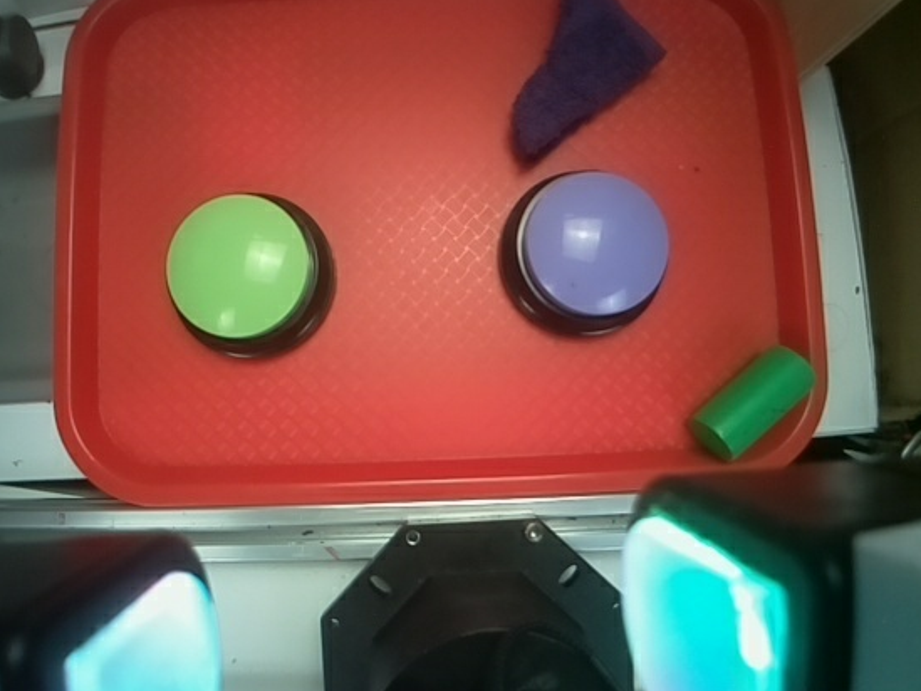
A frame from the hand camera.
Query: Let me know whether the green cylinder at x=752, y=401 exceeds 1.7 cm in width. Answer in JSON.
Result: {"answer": true}
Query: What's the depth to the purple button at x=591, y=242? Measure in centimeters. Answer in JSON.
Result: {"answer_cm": 26.4}
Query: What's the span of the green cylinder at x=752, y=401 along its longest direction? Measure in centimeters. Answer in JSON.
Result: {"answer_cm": 6.8}
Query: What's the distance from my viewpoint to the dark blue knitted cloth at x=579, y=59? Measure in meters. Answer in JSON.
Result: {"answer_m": 0.288}
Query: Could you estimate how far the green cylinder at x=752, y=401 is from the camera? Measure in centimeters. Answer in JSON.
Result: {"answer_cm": 26.9}
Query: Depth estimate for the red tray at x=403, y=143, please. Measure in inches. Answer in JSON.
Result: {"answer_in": 11.9}
